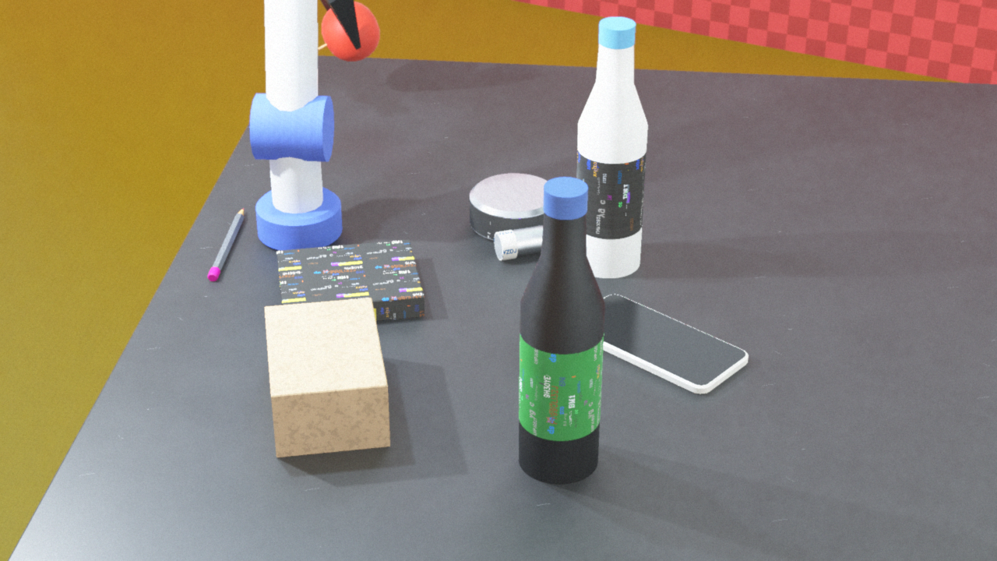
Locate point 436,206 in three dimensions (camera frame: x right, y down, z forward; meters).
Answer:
(-0.060, -0.071, 1.522)

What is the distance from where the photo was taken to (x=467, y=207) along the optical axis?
1.521m

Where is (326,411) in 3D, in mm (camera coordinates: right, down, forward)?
(-128, 98, 1166)

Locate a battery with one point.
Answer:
[519,242]

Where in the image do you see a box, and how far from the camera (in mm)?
(326, 378), 1171 mm

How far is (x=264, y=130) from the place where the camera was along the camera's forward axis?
139.0 centimetres

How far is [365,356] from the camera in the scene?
47.11 inches

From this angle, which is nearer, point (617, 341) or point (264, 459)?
point (264, 459)

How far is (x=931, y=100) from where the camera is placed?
1736 mm

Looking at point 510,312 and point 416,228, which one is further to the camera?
point 416,228

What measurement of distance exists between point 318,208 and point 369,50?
28.9 cm

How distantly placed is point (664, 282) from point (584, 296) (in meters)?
0.330

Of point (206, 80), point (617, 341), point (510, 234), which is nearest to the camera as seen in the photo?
point (617, 341)

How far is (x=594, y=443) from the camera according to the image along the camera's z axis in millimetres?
1154

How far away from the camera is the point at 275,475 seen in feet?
3.815

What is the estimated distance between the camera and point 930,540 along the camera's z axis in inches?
43.39

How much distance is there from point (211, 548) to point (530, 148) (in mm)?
672

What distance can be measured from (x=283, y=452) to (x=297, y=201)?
0.324 m

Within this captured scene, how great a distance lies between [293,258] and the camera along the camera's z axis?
4.577 feet
